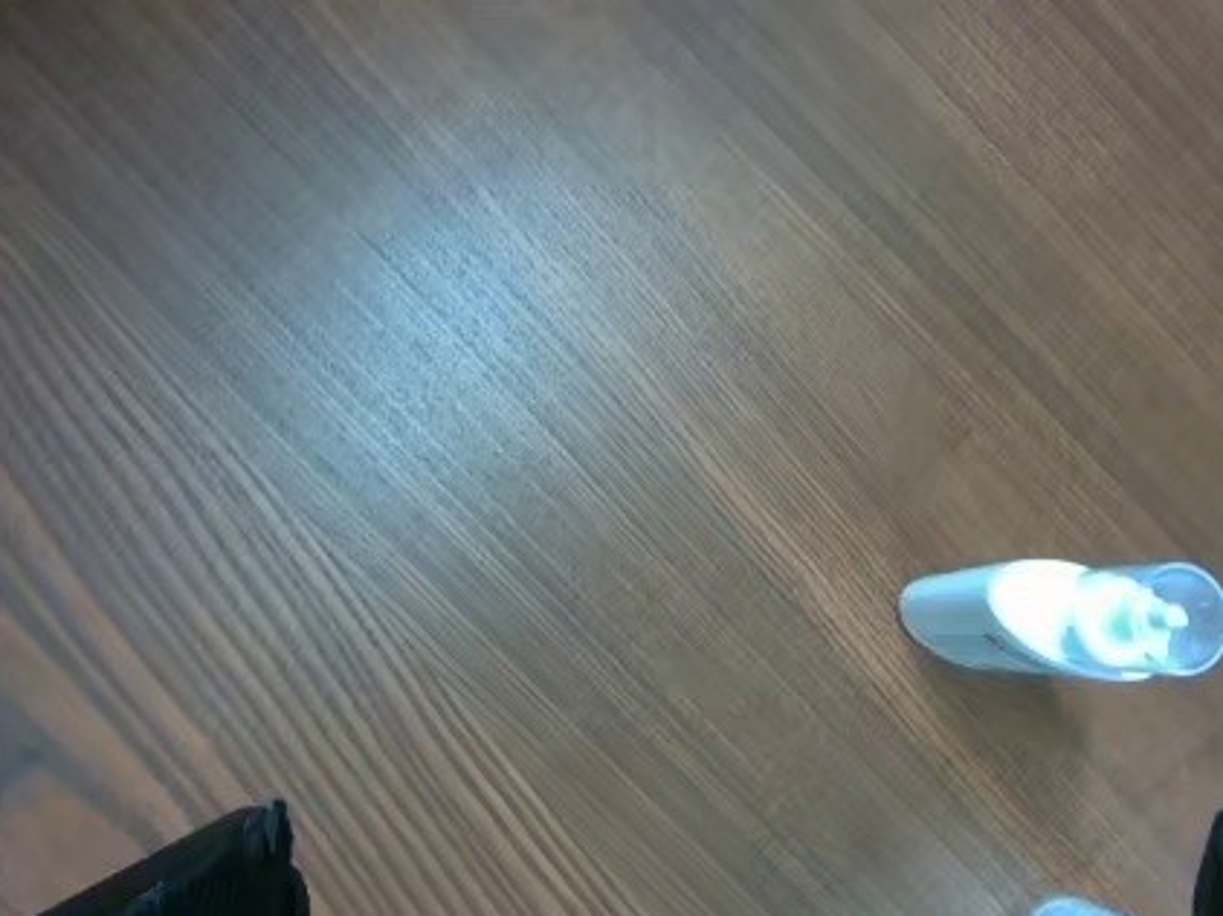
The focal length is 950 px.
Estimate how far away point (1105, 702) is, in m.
0.386
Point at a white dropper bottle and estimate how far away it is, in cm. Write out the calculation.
Position in the image: (1036, 613)
Edges: (1065, 673), (1067, 562)
Apparent size = √((1067 - 1065)² + (673 - 562)²) = 111 px
Physical size ≈ 3.3 cm
Depth = focal length × physical size / apparent size = 950 × 3.3 / 111 = 28.2 cm
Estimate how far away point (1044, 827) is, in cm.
37.4
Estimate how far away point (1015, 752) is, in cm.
37.6
